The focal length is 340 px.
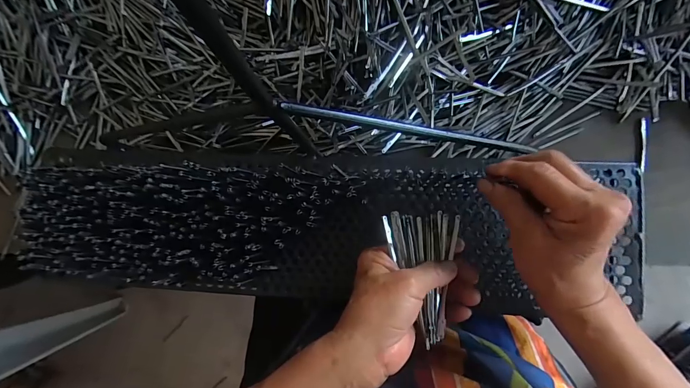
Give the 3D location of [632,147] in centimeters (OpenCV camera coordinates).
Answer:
(32.9, -5.3, 39.6)

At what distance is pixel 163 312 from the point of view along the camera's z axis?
1.014 metres

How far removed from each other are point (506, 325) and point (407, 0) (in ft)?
1.216

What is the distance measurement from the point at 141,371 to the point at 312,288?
963 millimetres

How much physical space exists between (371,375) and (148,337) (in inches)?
40.22

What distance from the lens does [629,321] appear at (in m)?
0.248

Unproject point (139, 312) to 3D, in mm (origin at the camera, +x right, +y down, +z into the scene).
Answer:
(-619, 357, 1007)

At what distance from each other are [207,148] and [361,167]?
0.190 meters

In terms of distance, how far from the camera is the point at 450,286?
0.289 meters

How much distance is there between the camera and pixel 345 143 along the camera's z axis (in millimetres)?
384

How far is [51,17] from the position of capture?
1.413ft

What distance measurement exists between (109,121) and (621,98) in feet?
2.035

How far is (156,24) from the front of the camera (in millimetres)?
411

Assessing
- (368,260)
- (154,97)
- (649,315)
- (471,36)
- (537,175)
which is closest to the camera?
(537,175)

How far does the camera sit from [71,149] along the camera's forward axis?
0.449m

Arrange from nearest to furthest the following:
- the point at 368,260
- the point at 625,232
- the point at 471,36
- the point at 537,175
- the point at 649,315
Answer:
the point at 537,175 → the point at 368,260 → the point at 625,232 → the point at 471,36 → the point at 649,315

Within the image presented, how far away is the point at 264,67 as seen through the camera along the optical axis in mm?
403

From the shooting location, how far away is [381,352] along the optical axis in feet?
0.793

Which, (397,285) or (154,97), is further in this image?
(154,97)

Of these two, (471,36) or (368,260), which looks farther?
(471,36)

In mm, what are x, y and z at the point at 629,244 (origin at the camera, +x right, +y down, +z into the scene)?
(258, 46, 313)

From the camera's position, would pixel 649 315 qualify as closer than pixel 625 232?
No

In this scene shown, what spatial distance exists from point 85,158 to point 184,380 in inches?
32.40
